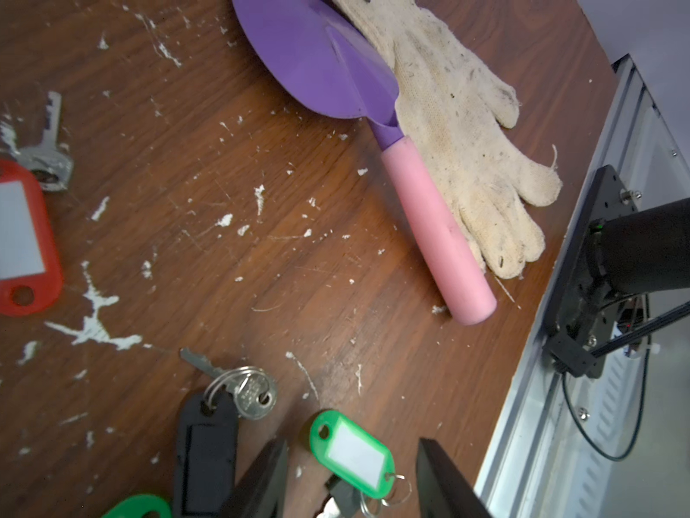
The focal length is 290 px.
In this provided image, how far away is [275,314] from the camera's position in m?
0.134

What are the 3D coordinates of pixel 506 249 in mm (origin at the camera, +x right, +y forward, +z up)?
(118, 213, 6)

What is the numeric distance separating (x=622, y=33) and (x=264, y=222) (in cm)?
56.4

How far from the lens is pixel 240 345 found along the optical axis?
0.410 ft

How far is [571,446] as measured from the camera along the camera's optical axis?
217 mm

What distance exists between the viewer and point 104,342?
10.5cm

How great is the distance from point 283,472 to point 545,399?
8.69 inches

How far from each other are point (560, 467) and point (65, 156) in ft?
1.099

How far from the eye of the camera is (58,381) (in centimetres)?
9.7

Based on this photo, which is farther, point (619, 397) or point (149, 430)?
point (619, 397)

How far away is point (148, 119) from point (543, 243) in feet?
0.872

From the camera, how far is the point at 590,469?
22.2 centimetres

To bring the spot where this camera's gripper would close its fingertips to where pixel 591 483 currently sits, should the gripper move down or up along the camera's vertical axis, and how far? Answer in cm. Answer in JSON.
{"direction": "down", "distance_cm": 11.1}

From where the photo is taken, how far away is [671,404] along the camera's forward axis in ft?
0.996

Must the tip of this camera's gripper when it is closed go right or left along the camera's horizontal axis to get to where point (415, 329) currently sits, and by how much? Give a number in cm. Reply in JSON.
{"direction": "right", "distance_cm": 4.1}

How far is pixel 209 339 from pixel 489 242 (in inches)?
7.28

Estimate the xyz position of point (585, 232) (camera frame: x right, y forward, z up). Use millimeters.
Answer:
(211, 256, 21)

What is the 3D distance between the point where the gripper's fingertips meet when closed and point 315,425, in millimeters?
41

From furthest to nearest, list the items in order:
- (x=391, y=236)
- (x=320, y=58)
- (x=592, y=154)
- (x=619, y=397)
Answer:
(x=592, y=154), (x=619, y=397), (x=391, y=236), (x=320, y=58)

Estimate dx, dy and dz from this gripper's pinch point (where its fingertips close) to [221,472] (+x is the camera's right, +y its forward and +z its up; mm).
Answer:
(-48, 15, -19)

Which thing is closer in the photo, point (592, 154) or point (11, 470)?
point (11, 470)

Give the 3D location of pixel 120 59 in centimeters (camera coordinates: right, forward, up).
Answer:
(-9.3, 12.6, 7.7)

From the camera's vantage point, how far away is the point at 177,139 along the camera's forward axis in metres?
0.130

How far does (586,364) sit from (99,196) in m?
0.307

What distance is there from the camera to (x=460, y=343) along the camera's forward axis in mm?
185

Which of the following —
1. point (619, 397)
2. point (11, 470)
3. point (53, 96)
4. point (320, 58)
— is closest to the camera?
point (11, 470)

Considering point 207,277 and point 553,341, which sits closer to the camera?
point 207,277
